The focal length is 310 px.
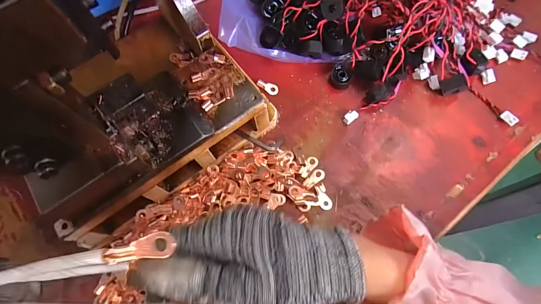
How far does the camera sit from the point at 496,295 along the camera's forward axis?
0.204m

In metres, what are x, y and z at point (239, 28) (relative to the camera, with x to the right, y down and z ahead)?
(-0.036, -0.141, 0.351)

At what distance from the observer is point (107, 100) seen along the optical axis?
9.69 inches

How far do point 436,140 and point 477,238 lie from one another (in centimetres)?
92.7

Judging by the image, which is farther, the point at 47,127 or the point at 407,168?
the point at 407,168

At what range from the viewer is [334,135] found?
1.093ft

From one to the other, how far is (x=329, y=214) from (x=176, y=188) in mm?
156

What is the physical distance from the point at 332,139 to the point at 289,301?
7.77 inches

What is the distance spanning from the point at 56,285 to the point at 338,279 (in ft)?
0.903

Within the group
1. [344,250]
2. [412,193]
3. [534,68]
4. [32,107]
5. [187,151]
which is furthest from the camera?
[534,68]

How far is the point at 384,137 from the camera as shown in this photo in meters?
0.330

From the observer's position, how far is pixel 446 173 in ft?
1.016

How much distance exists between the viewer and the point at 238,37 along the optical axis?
1.165 ft

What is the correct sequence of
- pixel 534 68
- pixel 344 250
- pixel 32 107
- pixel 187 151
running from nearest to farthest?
pixel 32 107
pixel 344 250
pixel 187 151
pixel 534 68

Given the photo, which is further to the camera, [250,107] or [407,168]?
[407,168]

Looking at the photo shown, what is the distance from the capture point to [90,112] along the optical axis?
0.655 ft

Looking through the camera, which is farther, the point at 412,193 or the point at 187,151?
the point at 412,193

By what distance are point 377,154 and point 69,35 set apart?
28.1 cm

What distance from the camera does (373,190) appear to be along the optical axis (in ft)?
1.015

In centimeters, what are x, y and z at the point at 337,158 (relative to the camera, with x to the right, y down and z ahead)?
(7.1, 0.7, 32.4)

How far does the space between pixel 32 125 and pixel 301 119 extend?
9.65 inches

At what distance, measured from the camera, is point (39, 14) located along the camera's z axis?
121 millimetres

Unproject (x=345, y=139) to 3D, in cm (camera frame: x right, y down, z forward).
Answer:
(8.1, -1.4, 33.1)
